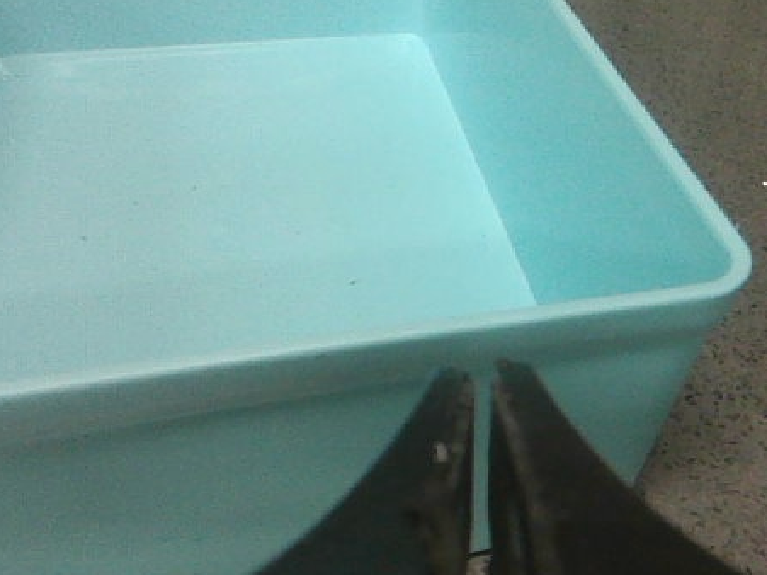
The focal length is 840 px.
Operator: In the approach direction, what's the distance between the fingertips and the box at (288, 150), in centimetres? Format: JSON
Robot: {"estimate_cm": 26}
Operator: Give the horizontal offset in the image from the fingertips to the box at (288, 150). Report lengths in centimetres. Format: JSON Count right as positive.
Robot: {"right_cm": -8}
